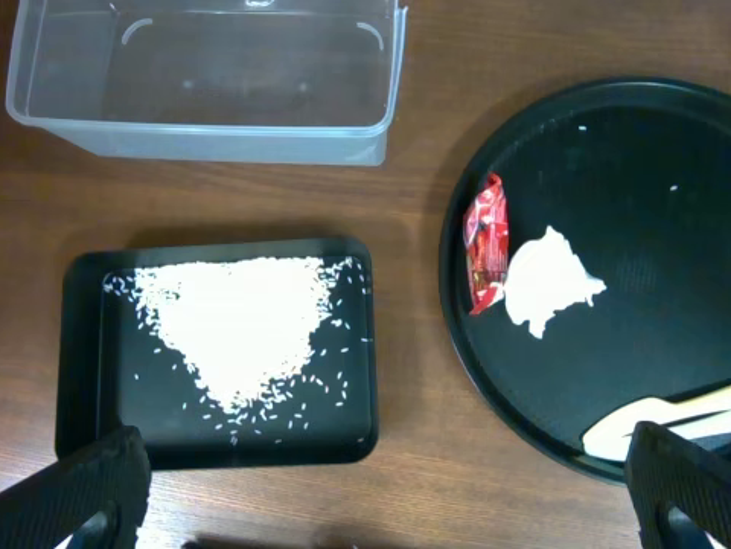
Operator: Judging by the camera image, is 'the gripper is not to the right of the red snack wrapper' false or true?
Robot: True
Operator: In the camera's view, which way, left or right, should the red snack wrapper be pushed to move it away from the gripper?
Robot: Right
